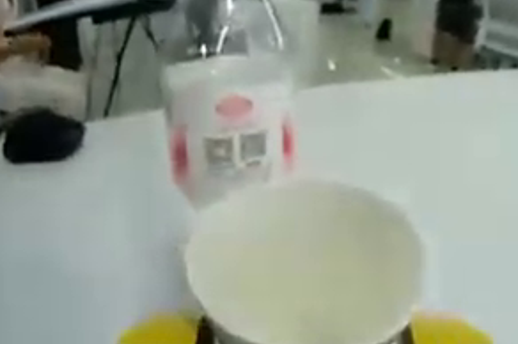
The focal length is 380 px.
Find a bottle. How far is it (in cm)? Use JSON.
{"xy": [229, 75], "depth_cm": 13.6}
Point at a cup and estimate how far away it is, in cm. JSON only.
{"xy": [304, 266], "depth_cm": 10.8}
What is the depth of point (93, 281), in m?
0.183
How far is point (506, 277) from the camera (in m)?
0.191
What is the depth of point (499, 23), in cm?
229.5
